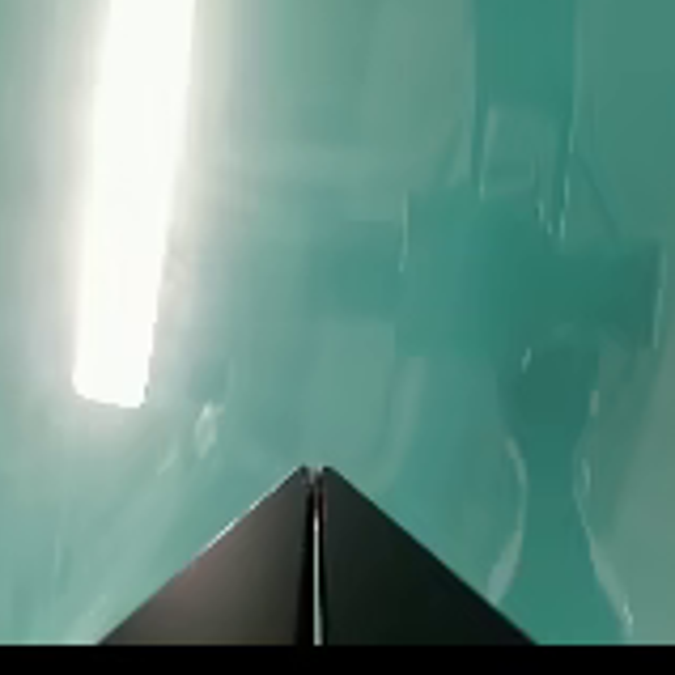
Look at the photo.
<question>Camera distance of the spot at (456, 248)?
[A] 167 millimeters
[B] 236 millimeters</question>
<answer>B</answer>
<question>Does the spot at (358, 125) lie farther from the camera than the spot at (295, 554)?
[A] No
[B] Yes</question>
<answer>B</answer>
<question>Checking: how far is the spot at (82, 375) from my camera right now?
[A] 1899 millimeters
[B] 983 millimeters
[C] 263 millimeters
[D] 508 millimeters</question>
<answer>C</answer>
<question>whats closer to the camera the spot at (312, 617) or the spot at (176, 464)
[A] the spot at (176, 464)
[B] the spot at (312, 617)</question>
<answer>B</answer>
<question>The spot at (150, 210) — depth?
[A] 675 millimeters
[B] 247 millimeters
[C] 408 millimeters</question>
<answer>B</answer>
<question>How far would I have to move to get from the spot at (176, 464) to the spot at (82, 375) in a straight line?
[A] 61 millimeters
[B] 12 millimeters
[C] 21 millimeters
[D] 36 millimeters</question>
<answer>D</answer>
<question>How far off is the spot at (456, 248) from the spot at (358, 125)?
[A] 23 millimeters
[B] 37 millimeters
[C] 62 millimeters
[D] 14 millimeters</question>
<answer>B</answer>
